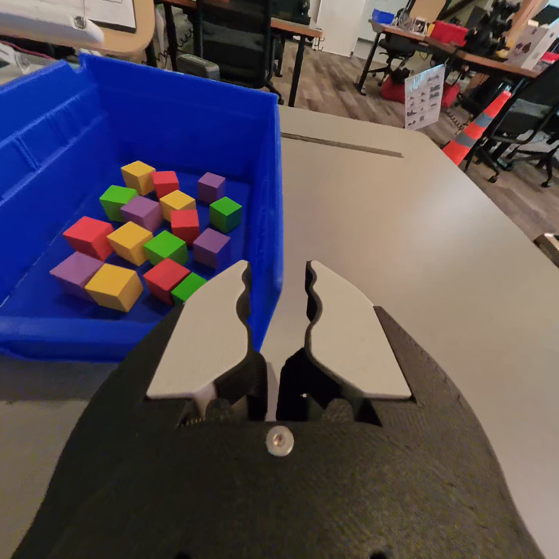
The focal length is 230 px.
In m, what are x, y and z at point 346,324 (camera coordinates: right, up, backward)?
(0.024, -0.016, -0.085)

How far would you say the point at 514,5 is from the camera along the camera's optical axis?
1666 mm

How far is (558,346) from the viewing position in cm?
25.5

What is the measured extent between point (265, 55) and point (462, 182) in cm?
184.8

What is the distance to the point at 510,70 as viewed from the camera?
1.900 meters

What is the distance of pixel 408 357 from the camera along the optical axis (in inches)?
2.89

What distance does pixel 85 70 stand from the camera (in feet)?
0.810

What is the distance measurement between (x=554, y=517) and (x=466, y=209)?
1.317ft

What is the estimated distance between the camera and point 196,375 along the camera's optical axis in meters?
0.067

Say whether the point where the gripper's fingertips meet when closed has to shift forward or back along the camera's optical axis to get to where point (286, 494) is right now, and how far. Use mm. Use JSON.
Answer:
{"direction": "back", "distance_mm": 102}

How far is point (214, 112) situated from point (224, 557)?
1.179 ft

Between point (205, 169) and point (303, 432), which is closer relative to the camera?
point (303, 432)

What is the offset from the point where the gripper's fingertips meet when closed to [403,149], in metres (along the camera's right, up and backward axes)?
(0.279, 0.284, -0.383)

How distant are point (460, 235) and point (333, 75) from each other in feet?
16.032

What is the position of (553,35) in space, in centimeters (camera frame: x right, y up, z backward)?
(203.3, 180.7, -173.8)

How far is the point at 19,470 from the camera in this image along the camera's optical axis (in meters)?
0.130

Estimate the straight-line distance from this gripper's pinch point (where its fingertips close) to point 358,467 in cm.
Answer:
11.0

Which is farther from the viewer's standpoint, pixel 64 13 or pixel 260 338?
pixel 64 13

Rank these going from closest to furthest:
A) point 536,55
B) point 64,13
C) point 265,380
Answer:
point 265,380 < point 64,13 < point 536,55

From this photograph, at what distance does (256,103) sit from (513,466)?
41.8 centimetres

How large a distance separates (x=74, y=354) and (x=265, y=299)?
121 mm

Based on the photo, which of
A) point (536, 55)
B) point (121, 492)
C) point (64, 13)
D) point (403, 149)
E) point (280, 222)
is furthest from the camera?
point (536, 55)

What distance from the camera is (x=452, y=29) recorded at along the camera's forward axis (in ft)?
6.589

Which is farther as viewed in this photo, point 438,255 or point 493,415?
point 438,255

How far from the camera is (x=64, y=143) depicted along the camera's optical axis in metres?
0.229

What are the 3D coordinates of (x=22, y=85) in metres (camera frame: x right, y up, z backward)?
(-0.205, 0.155, -0.187)

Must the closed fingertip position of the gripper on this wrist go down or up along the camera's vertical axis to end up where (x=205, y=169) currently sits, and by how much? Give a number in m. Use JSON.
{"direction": "up", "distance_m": 0.149}
